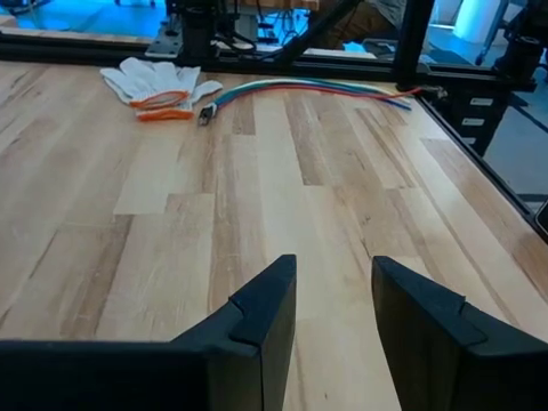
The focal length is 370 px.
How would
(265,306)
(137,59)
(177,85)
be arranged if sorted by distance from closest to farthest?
(265,306) → (177,85) → (137,59)

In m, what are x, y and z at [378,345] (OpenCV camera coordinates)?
(0.071, 0.095, 0.245)

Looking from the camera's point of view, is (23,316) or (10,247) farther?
(10,247)

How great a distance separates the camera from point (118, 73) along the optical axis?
22.33 inches

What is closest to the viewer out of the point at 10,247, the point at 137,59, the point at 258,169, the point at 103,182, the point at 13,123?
the point at 10,247

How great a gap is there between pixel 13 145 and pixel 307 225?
1.074 feet

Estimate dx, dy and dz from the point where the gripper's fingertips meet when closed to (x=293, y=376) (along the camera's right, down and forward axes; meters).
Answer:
(-0.006, 0.085, 0.118)

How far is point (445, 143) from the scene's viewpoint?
488 millimetres

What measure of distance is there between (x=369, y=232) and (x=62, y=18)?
3986 mm

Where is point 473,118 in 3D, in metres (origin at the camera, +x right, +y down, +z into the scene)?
(0.393, -0.172, 0.700)

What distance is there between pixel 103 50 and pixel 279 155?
1.304ft

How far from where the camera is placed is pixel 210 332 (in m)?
0.063

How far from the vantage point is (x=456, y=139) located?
500mm

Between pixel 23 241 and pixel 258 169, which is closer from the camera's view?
pixel 23 241

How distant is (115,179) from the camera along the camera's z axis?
376 millimetres

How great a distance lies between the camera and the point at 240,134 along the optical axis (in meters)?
0.468

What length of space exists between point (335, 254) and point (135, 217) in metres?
0.177

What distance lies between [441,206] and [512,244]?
75 millimetres

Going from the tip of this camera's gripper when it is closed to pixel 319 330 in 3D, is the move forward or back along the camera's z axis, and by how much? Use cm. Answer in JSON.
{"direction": "forward", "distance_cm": 14.4}

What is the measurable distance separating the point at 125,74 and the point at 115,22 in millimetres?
3423

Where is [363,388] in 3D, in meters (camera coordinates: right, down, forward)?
(0.055, 0.113, 0.222)

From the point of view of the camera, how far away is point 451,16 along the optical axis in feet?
11.606

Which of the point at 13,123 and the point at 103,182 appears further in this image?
the point at 13,123

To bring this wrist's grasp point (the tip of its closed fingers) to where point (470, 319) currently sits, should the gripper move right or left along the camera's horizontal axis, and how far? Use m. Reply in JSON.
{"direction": "right", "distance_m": 0.017}

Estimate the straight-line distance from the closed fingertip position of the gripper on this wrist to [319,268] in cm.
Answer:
19.3

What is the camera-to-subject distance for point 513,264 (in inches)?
12.30

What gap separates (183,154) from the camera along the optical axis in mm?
421
